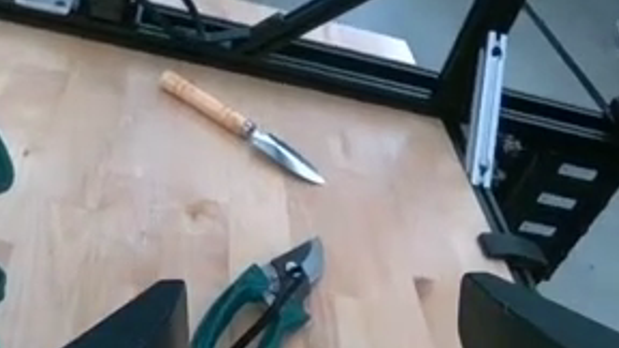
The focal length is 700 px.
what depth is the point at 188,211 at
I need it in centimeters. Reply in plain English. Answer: 49.6cm, roughly.
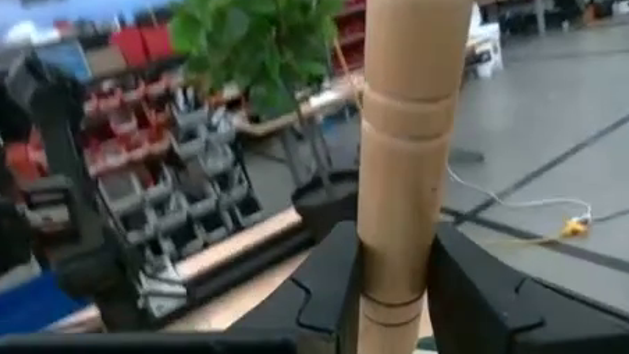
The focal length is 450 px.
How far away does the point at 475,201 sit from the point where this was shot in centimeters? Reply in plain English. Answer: About 250.2cm from the camera.
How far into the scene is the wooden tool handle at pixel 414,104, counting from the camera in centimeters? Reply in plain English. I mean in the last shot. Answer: It's roughly 7.4cm from the lens.
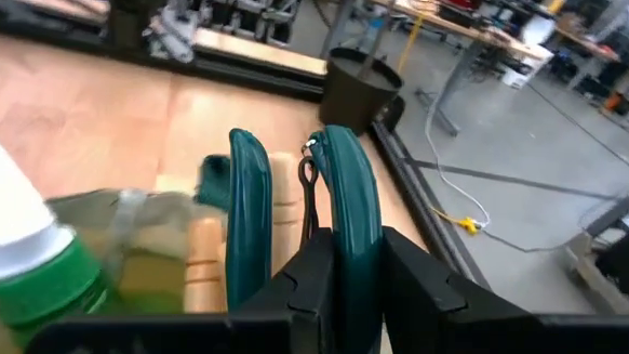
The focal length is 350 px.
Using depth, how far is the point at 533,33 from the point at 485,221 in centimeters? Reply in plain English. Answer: Approximately 390.1cm.
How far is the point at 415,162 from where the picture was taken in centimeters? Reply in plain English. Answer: It's about 233.0cm away.
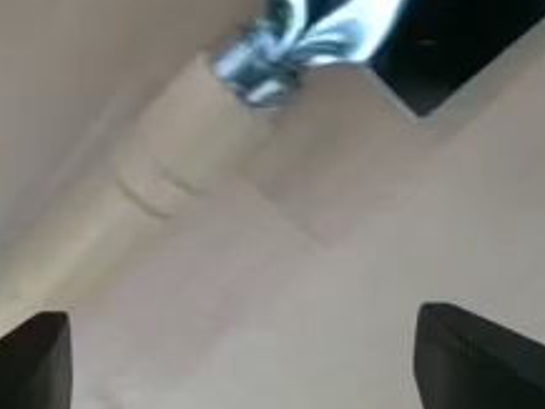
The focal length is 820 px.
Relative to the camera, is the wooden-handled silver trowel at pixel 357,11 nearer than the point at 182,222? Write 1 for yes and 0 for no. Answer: 1
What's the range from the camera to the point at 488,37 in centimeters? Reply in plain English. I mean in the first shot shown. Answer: It's roughly 68.5cm from the lens.
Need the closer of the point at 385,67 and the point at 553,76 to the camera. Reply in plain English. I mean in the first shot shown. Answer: Should be the point at 385,67.
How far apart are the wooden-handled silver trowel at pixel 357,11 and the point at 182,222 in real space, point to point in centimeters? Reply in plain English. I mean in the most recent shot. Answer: They're about 4.9cm apart.
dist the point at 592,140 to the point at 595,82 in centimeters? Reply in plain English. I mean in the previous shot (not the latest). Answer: About 174.2cm apart.
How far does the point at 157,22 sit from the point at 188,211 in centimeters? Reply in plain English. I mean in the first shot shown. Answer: Around 25.0cm.
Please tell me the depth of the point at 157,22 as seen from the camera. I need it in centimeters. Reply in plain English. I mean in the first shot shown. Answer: That's 66.5cm.
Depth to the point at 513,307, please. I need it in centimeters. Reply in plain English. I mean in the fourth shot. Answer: 13.7cm or so.
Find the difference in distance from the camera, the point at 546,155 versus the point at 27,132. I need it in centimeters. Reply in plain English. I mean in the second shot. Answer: It's 231.0cm farther away.
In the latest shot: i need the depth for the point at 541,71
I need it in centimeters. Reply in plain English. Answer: That's 12.1cm.
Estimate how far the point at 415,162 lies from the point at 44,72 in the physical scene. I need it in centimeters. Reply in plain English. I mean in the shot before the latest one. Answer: Just about 216.7cm.
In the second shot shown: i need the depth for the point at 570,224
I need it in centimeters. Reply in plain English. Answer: Somewhere near 196.3cm.
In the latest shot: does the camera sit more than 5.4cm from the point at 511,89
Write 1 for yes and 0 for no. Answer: 1
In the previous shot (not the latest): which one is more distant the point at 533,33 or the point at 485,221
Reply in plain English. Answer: The point at 533,33 is further away.
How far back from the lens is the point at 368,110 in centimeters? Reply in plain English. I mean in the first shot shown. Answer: The depth is 70.1cm.
